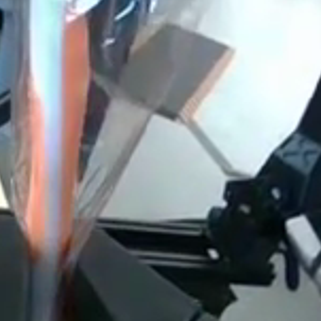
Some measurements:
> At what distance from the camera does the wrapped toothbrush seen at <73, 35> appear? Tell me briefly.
80 mm from the camera.
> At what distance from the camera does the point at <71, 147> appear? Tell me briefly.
85 mm from the camera.
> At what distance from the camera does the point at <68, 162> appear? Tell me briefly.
86 mm from the camera.
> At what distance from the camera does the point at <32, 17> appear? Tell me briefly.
78 mm from the camera.
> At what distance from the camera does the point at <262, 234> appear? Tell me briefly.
797 mm from the camera.
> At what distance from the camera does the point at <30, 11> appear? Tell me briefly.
78 mm from the camera.
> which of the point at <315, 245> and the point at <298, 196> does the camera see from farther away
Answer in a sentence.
That's the point at <315, 245>.
